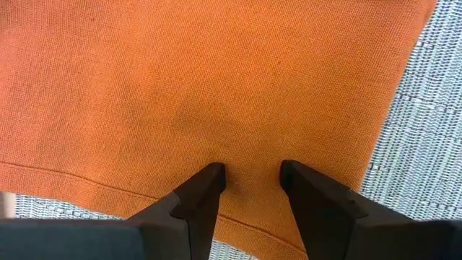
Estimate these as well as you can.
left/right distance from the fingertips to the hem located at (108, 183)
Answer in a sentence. Measured sideways from the fingers, the position of the hem located at (108, 183) is 7.3 centimeters left.
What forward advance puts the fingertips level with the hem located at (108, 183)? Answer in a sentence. The approach depth from the fingertips to the hem located at (108, 183) is about 0.5 centimeters.
